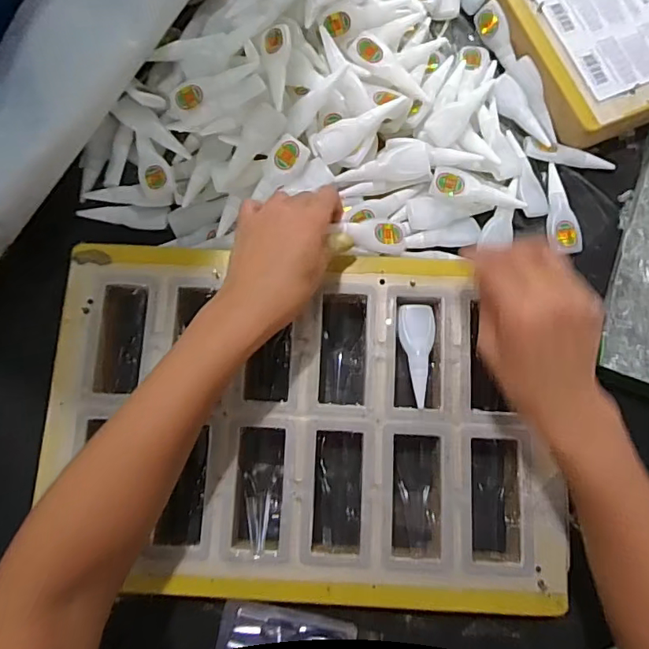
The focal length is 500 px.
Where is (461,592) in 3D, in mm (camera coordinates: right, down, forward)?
(103, 203, 382)

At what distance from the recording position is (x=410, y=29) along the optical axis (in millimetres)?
484

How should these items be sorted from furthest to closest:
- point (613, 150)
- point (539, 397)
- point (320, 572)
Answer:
point (613, 150) > point (320, 572) > point (539, 397)

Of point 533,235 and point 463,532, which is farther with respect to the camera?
point 533,235

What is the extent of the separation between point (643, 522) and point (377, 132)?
374 mm

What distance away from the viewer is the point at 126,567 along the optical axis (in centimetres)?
32.6

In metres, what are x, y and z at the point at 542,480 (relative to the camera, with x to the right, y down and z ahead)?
(0.171, 0.123, 0.396)

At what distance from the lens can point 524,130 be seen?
48.7cm

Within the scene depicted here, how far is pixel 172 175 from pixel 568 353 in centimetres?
36.5

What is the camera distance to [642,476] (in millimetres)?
331

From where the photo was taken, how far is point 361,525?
392 millimetres

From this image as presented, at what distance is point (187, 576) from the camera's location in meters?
0.39

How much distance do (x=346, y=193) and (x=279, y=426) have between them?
0.718ft

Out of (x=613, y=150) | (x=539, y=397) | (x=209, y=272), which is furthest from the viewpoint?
(x=613, y=150)

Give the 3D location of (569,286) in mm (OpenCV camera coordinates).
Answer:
(160, -25, 331)

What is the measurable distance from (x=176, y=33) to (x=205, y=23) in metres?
0.03

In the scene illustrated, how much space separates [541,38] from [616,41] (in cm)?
6.8

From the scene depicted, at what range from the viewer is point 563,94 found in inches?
18.61

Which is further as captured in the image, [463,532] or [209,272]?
[209,272]

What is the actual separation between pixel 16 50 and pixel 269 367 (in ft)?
1.10

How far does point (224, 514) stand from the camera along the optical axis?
1.295 ft

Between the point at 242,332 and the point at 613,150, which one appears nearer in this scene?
the point at 242,332

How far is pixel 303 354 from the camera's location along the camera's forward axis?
1.365 ft
